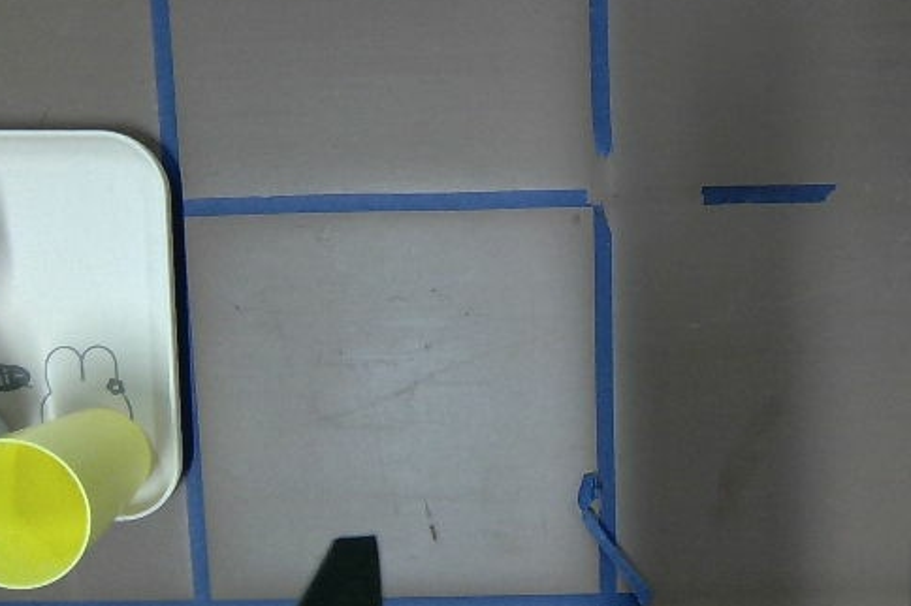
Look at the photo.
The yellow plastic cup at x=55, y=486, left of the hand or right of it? Left
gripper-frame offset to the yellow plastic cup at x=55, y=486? Left by 30.5 centimeters; down by 11.6 centimeters; forward by 30.9 centimeters
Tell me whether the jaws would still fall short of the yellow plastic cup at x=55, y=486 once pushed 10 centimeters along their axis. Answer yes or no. Yes
